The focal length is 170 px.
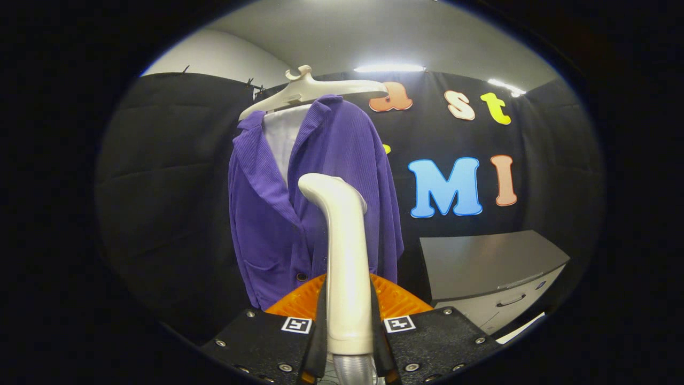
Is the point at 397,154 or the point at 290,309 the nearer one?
the point at 290,309

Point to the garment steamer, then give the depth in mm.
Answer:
(345, 256), 115 mm

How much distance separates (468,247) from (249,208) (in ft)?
1.890

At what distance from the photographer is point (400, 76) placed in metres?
0.755

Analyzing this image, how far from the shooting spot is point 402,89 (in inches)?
29.93

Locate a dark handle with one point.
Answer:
(511, 302)

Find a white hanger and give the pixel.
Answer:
(308, 91)

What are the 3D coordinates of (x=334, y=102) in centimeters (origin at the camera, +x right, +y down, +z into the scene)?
(-2.4, -20.6, 28.0)

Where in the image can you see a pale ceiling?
(347, 37)

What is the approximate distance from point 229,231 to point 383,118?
3.495 feet

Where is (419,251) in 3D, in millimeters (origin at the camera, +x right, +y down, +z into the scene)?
(210, 171, 457)

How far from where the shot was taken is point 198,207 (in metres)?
0.620

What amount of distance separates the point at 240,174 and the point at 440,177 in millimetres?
788

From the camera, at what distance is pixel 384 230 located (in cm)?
31.8

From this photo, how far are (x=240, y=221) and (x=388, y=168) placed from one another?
33.8 centimetres

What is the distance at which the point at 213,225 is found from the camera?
0.695m

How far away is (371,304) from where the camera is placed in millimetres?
91

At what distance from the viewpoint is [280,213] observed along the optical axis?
0.286 m

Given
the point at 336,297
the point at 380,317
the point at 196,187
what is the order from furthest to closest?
the point at 196,187
the point at 336,297
the point at 380,317

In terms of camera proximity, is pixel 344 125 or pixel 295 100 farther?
pixel 295 100

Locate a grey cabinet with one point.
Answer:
(494, 264)

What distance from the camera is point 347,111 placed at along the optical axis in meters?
0.280
